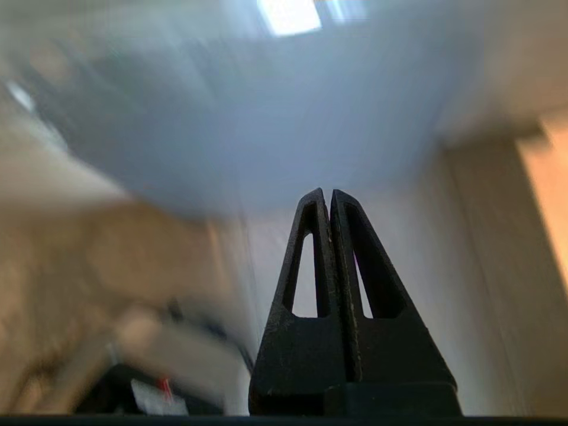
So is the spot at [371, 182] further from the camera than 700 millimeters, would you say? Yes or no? yes
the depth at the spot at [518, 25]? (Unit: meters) approx. 0.440 meters
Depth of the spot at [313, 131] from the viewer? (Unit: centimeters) approx. 59.8 centimeters
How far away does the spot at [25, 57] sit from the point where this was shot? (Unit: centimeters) approx. 35.6 centimeters
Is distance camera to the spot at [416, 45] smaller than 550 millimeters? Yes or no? yes
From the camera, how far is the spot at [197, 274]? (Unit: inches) approx. 42.5 inches
